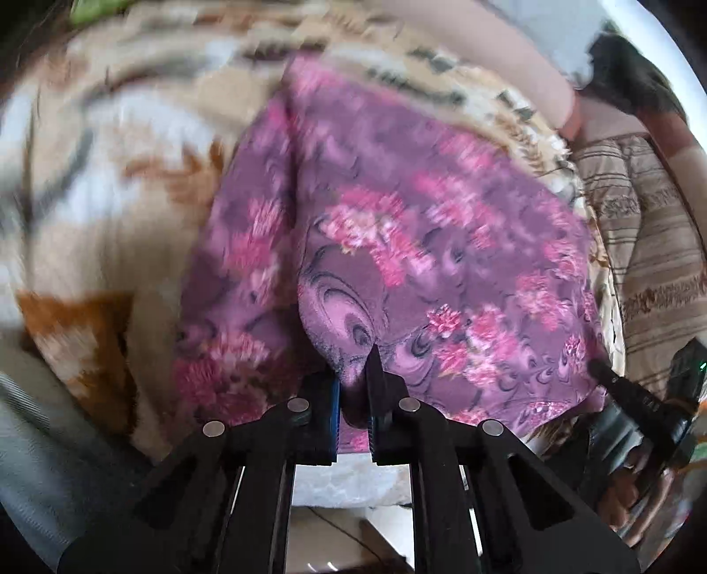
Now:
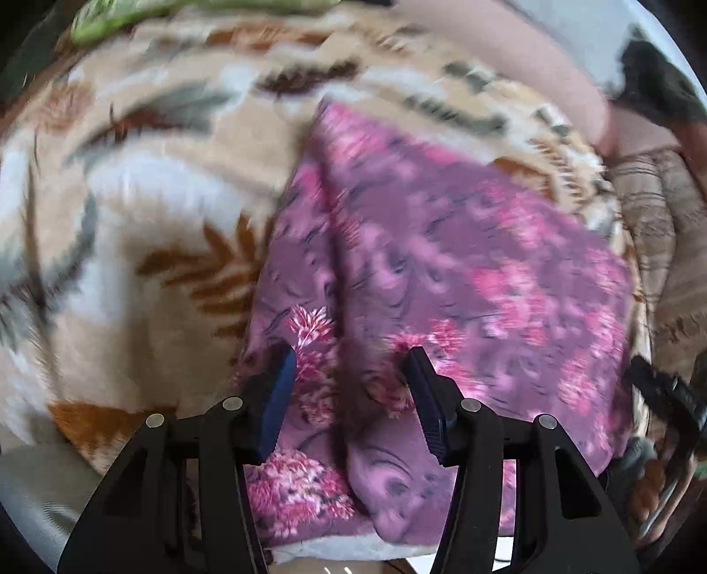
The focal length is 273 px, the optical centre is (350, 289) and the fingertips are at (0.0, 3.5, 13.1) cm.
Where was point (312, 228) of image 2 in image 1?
[273, 146]
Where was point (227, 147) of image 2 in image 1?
[207, 95]
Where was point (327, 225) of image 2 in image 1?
[287, 146]
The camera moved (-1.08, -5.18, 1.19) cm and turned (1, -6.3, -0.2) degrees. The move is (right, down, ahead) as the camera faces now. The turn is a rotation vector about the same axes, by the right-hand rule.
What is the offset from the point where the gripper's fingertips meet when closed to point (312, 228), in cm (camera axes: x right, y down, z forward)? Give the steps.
In image 1: (273, 146)
Lens distortion: too large to triangulate
Estimated depth ≈ 13.9 cm
Right of the camera = (x - centre x) * depth / focal length = (312 - 350) * 13.9 / 273 = -1.9 cm
Down from the camera = (y - centre y) * depth / focal length = (228 - 289) * 13.9 / 273 = -3.1 cm
Offset = (right, down, depth) - fingertips = (-1.9, -3.1, 13.9) - (0.0, 3.5, 13.1) = (-1.9, -6.6, 0.8) cm
Is that point where the fingertips would close? no
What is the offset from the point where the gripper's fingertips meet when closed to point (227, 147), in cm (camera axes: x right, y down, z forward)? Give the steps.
In image 1: (207, 95)
Lens distortion: too large to triangulate
Estimated depth ≈ 15.5 cm
Right of the camera ≈ -8.4 cm
Down from the camera ≈ -9.8 cm
Offset = (right, down, depth) - fingertips = (-8.4, -9.8, 15.5) - (0.0, 3.5, 13.1) = (-8.4, -13.3, 2.4) cm
Is that point where the fingertips would close? no
